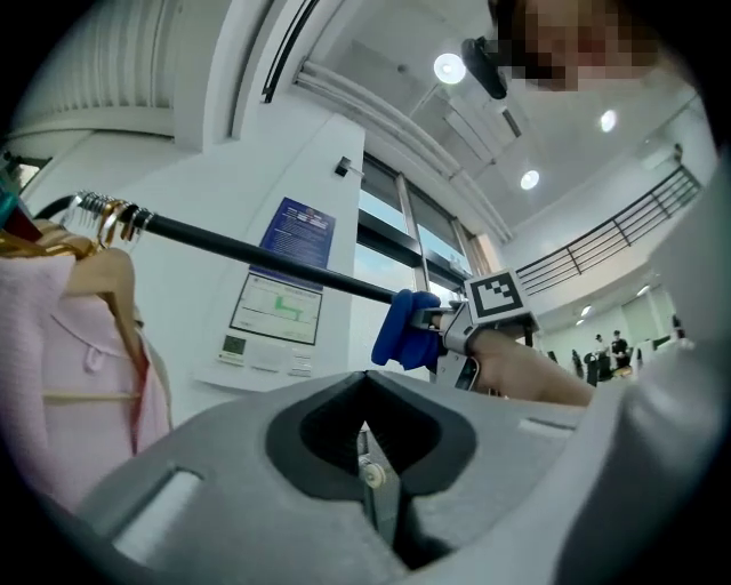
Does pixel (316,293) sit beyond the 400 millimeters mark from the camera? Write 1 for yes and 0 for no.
1
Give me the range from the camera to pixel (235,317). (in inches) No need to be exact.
Depth: 19 inches.
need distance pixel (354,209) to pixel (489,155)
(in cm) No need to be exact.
Best guess: 407 centimeters.
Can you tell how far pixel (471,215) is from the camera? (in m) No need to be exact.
Estimated at 3.45 meters.
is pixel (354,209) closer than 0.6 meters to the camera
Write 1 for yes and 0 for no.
0
